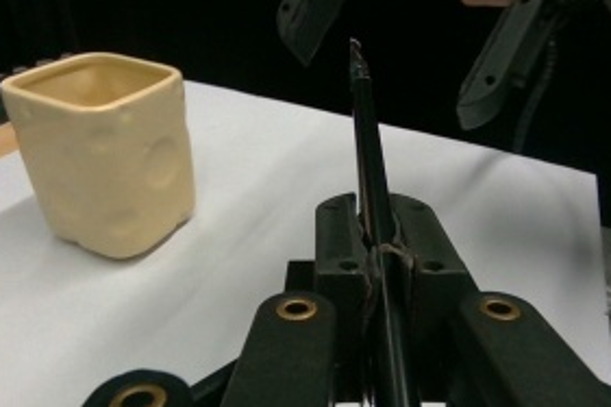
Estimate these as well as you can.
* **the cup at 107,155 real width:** 100 millimeters.
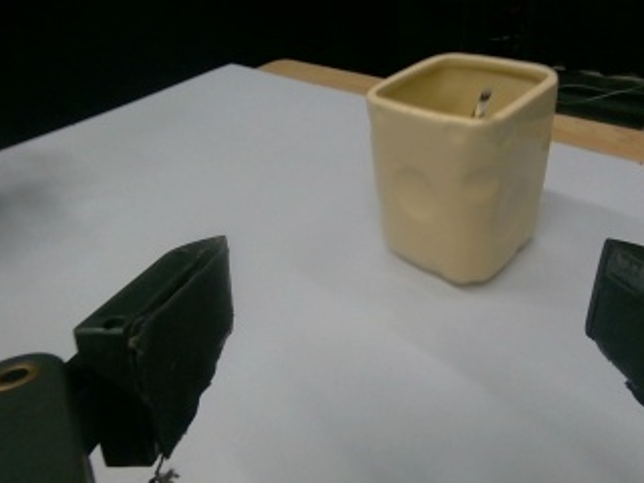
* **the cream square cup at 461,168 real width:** 99 millimeters.
